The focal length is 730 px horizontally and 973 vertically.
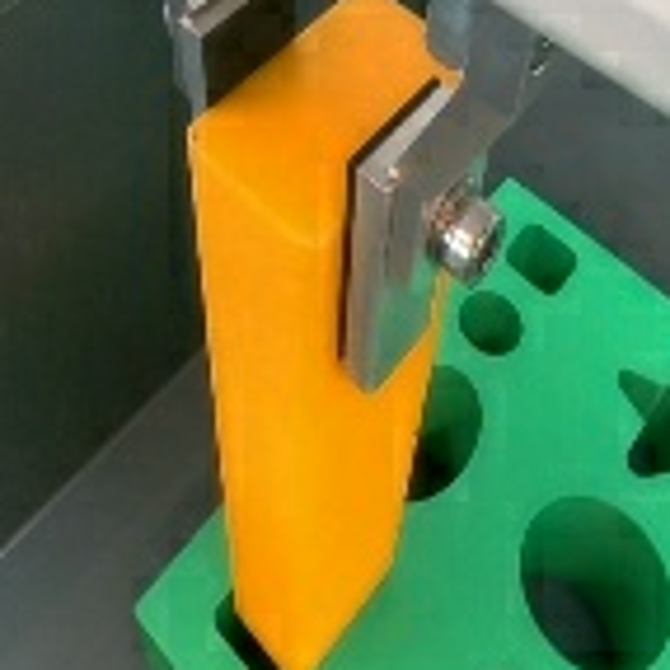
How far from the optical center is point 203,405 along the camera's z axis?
342 millimetres

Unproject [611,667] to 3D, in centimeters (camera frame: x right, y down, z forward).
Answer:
(11.1, 10.0, 29.5)

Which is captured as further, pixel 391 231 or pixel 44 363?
pixel 44 363

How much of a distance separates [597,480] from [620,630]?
1.95 inches

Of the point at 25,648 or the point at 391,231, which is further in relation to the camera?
the point at 25,648

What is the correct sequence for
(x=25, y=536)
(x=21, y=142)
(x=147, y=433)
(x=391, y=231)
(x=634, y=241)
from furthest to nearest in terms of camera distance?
(x=634, y=241) → (x=147, y=433) → (x=25, y=536) → (x=21, y=142) → (x=391, y=231)

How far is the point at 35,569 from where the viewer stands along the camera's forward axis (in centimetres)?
29.3

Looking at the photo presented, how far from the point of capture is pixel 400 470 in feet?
0.646

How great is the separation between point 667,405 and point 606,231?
0.079m

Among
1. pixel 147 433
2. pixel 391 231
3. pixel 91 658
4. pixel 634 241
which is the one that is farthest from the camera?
pixel 634 241

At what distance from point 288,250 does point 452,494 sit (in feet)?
0.562

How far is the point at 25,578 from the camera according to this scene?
29.0cm

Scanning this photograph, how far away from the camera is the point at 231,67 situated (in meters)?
0.128

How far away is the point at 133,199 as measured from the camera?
0.989ft

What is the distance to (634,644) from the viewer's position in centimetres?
28.1

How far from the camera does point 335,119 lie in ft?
0.415

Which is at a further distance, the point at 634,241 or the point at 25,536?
the point at 634,241

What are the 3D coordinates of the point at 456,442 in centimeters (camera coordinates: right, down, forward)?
(5.2, 3.5, 31.8)

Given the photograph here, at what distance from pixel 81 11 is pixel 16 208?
0.058 metres

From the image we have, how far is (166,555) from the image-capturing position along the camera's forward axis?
0.991 ft

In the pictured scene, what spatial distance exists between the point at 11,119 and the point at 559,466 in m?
0.222

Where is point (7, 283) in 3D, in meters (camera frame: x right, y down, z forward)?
(-0.123, -0.015, 0.267)

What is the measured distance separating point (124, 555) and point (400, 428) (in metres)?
0.168
